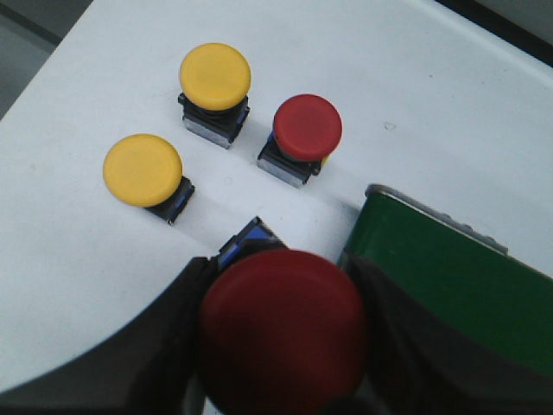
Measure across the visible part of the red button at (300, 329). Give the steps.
Actual size ≈ 3.8 cm
Edges: (198, 329), (365, 329)
Size in the image = 365 − 198 = 167 px
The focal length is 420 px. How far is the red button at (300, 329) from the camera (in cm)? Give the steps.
Depth = focal length × actual size / size in the image = 420 × 3.8 / 167 = 9.6 cm
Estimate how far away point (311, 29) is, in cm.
32.8
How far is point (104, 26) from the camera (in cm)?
30.6
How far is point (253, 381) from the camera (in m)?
0.092
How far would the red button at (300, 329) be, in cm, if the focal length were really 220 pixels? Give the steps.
Depth = focal length × actual size / size in the image = 220 × 3.8 / 167 = 5.0 cm
